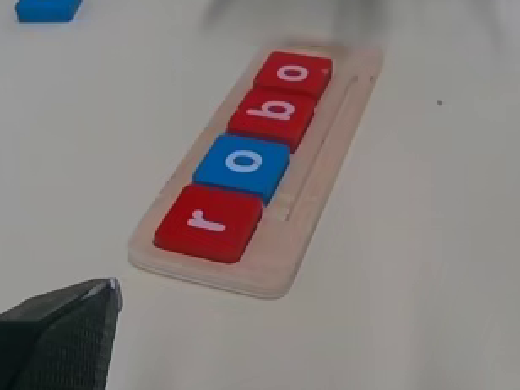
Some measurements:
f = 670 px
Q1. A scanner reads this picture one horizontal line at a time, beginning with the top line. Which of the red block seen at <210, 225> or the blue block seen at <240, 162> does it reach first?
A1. the blue block

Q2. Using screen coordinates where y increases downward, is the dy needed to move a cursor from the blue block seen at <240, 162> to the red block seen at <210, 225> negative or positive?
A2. positive

